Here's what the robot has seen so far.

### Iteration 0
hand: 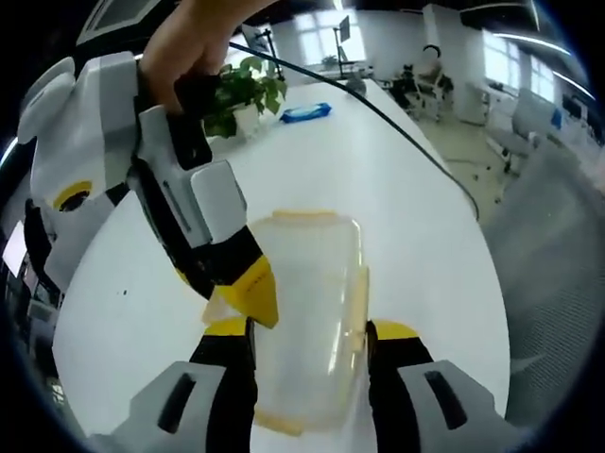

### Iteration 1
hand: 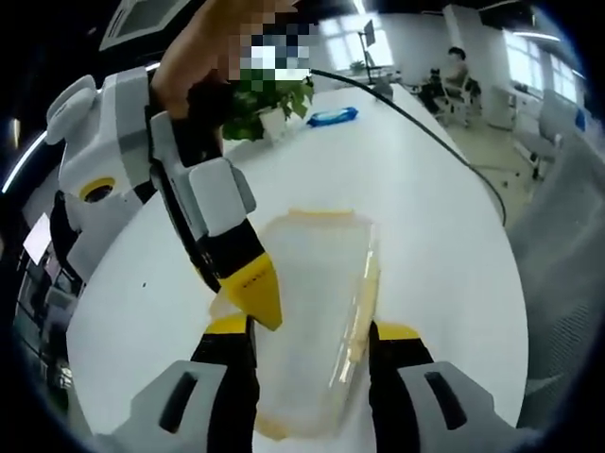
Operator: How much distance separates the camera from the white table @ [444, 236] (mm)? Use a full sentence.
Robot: Measured from the camera, the white table @ [444, 236] is 201 mm away.
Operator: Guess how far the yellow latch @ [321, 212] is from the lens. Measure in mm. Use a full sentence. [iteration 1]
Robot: The distance between the lens and the yellow latch @ [321, 212] is 294 mm.
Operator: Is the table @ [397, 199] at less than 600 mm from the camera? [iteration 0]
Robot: Yes.
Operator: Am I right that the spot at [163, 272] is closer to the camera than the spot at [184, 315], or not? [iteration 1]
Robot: No.
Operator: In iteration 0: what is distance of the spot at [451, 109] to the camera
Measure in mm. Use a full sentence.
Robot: The spot at [451, 109] has a depth from the camera of 2351 mm.
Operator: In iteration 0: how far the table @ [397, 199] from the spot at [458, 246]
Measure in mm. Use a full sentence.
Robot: In the real scene, the table @ [397, 199] and the spot at [458, 246] are separated by 115 mm, point to point.
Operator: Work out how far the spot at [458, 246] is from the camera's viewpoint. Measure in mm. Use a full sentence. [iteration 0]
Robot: The camera sees the spot at [458, 246] at a depth of 202 mm.
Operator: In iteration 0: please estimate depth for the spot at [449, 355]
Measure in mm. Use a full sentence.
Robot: Along the camera's viewing axis, the spot at [449, 355] is 125 mm out.
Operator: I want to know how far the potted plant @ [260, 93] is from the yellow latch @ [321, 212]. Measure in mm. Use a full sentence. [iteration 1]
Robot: A string stretched from the potted plant @ [260, 93] to the yellow latch @ [321, 212] would measure 441 mm.
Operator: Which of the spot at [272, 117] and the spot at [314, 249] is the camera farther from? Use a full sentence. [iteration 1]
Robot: Of the two, the spot at [272, 117] and the spot at [314, 249], the farther is the spot at [272, 117].
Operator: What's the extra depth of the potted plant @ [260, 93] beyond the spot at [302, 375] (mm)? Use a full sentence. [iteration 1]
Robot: Compared with the spot at [302, 375], the potted plant @ [260, 93] is farther from the lens by 336 mm.
